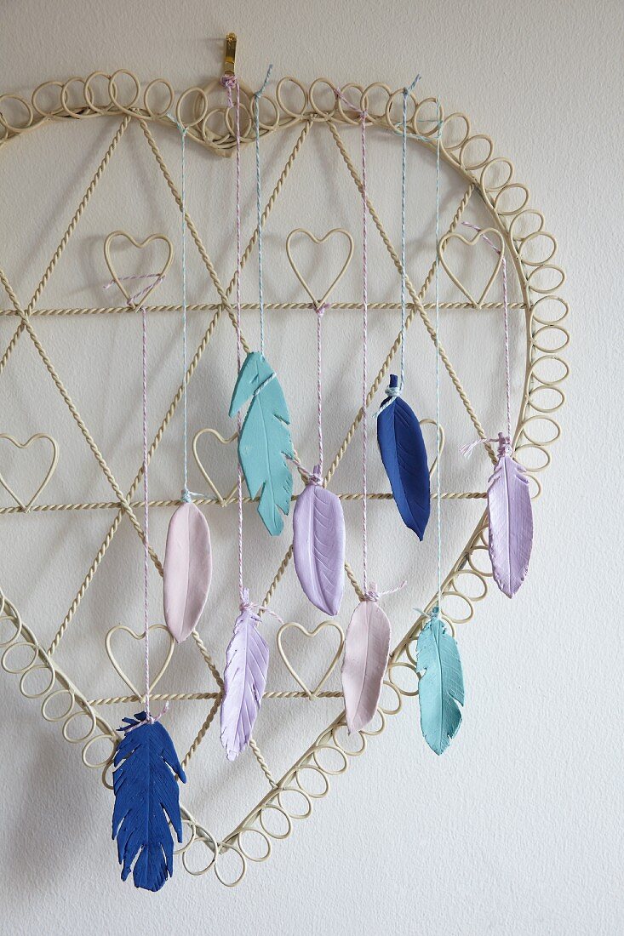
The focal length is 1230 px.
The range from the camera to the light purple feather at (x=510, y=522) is 56 cm.
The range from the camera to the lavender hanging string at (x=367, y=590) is 56 cm.
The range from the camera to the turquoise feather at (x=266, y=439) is 55 cm.
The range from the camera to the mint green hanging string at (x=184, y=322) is 56 cm.
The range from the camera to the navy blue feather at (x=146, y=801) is 55 cm.
